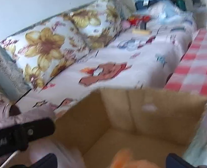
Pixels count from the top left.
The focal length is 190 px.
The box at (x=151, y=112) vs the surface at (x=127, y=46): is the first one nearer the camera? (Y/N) Y
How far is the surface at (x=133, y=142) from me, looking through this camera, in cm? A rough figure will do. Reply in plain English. Seen from the camera, the surface at (x=133, y=142) lies at a depth of 32 cm.
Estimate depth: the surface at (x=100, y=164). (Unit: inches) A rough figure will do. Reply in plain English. From the viewpoint of this photo, the surface at (x=100, y=164) is 12 in away.
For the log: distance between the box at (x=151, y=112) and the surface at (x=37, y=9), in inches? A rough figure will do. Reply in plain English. In the real scene, the box at (x=151, y=112) and the surface at (x=37, y=9) are separated by 53 in, point to point.
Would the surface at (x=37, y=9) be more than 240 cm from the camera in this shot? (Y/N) N
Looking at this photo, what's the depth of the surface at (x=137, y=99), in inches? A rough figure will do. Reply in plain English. The surface at (x=137, y=99) lies at roughly 12 in from the camera.
